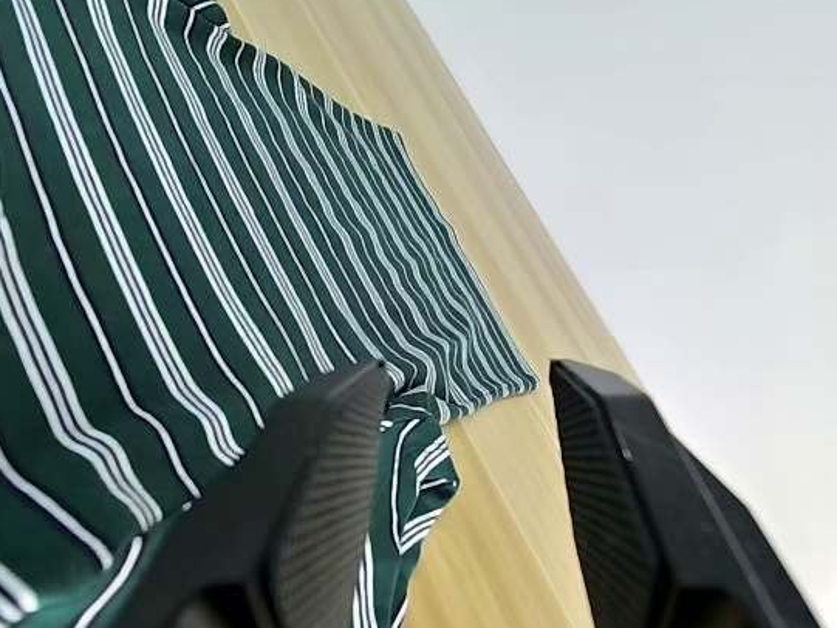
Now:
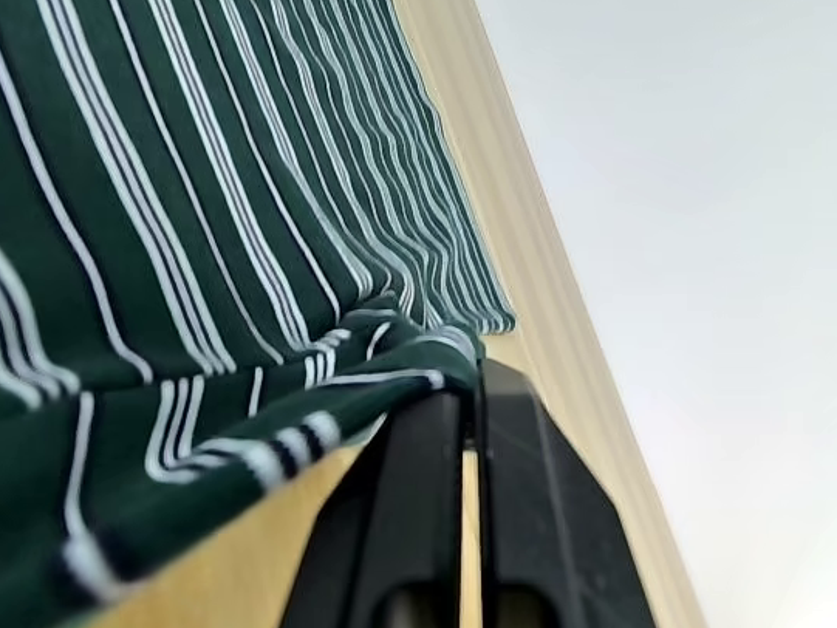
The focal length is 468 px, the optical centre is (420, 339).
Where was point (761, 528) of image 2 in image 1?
[767, 426]
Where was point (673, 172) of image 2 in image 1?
[608, 105]
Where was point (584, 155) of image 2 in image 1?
[522, 109]
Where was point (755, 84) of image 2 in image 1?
[665, 1]
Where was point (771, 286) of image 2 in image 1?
[723, 192]
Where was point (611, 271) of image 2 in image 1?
[572, 213]
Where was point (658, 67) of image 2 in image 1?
[571, 8]
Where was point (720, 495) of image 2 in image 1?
[720, 403]
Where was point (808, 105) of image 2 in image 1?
[720, 9]
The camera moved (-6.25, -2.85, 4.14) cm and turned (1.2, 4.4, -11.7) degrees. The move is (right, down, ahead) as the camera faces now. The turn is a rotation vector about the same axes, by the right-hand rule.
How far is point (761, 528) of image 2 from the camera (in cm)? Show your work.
In image 1: (767, 426)
Lens distortion: small
Corrected for the turn = (767, 426) rotated by (-1.2, -4.4, 11.7) degrees = (692, 494)
Disparity in x = 692 − 761 = -69 px
Pixels from centre = 692 − 420 = 272 px
Depth = (focal length × move right − pixels from centre × move ahead) ÷ disparity = (468 × (-6.25) − 272 × 4.14) ÷ (-69) = (-2925 − 1126.08) ÷ (-69) = -4051.08 ÷ (-69) = 58.7 cm
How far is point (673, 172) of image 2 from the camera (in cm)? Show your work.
In image 1: (608, 105)
Lens distortion: small
Corrected for the turn = (608, 105) rotated by (-1.2, -4.4, 11.7) degrees = (606, 161)
Disparity in x = 606 − 673 = -67 px
Pixels from centre = 606 − 420 = 186 px
Depth = (focal length × move right − pixels from centre × move ahead) ÷ disparity = (468 × (-6.25) − 186 × 4.14) ÷ (-67) = (-2925 − 770.04) ÷ (-67) = -3695.04 ÷ (-67) = 55.1 cm
